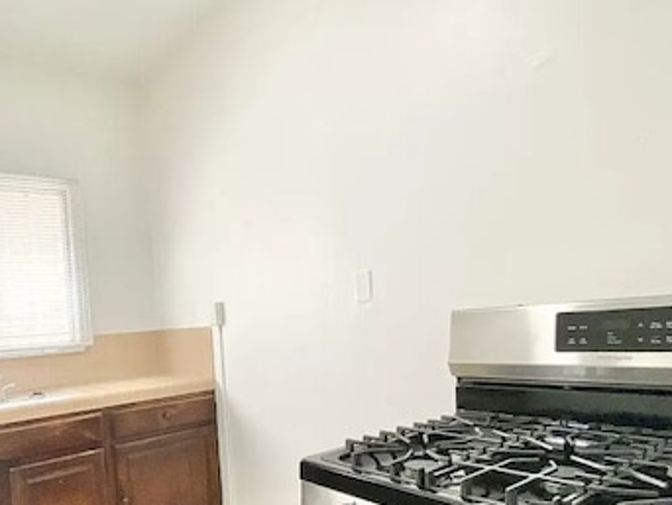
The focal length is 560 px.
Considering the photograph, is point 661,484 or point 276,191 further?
point 276,191

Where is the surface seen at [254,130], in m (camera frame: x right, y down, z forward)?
(-0.39, -0.54, 2.56)

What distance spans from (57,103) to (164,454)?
203cm

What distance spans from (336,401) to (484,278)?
763 mm

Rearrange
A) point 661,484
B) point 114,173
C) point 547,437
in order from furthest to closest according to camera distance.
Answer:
point 114,173
point 547,437
point 661,484

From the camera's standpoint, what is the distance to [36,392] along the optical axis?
8.65 ft

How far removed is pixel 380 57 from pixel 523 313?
40.1 inches

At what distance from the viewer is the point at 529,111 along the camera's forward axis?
1682 mm

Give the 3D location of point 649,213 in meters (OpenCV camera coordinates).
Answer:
(0.70, -0.08, 1.48)

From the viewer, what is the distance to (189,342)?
296 cm

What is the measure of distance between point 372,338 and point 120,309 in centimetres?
176

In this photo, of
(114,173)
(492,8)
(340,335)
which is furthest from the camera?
(114,173)

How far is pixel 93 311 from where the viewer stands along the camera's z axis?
298 centimetres

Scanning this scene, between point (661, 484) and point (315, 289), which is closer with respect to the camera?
point (661, 484)

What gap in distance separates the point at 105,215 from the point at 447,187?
2.11 metres

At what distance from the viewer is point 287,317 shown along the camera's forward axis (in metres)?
2.37

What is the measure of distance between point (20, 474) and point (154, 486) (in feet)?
2.08

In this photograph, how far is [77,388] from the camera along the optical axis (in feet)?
8.96

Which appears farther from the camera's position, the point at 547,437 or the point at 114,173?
the point at 114,173

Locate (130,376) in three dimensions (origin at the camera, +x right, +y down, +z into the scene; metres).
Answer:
(-1.21, 0.73, 3.05)

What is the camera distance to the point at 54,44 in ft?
9.12

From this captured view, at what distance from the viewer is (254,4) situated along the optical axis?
8.44ft

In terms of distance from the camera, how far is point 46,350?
8.90 feet
